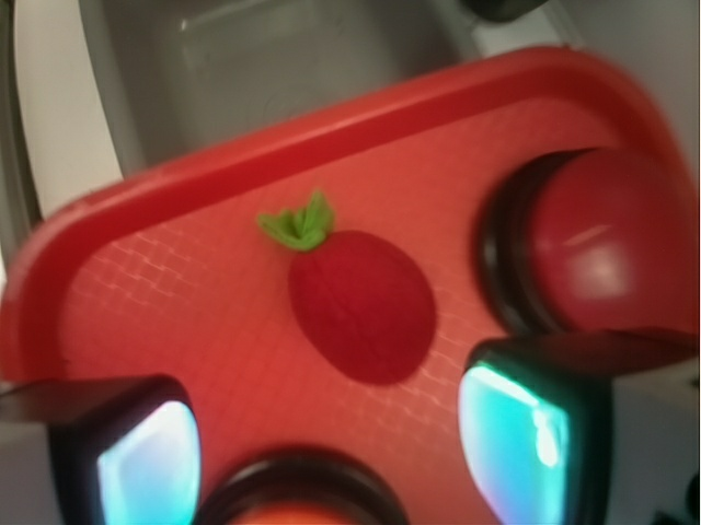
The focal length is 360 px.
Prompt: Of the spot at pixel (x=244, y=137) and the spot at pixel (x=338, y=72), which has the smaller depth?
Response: The nearer one is the spot at pixel (x=244, y=137).

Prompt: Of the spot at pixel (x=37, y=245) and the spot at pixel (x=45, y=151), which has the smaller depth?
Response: The nearer one is the spot at pixel (x=37, y=245).

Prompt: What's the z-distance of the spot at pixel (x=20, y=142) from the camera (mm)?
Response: Roughly 159 millimeters from the viewpoint.

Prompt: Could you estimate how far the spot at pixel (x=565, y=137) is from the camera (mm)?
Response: 158 millimeters.

